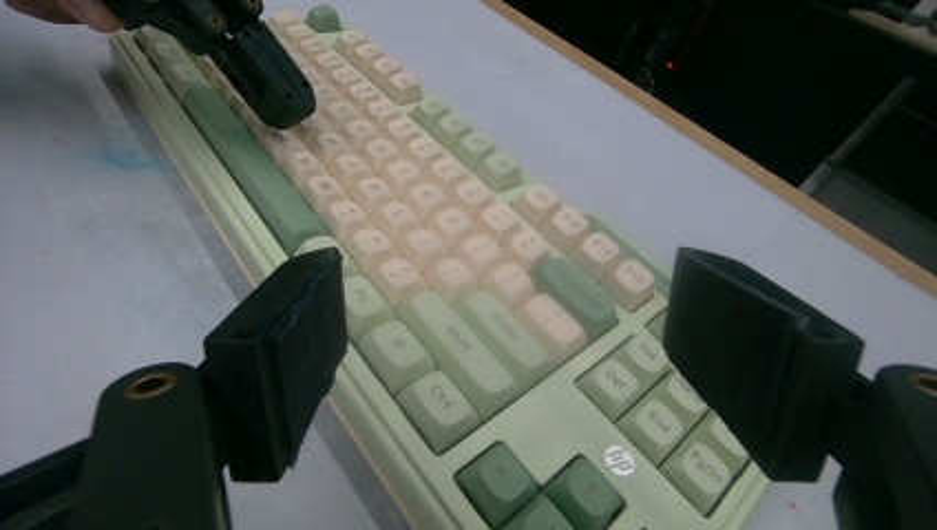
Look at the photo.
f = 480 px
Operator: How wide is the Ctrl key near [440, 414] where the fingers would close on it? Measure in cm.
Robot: It measures about 1.6 cm.
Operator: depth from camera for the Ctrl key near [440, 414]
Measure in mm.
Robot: Looks like 147 mm.
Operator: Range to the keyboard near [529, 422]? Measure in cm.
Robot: 15.7 cm or so.
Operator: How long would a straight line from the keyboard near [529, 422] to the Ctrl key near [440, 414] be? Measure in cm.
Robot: Best guess: 3.1 cm.
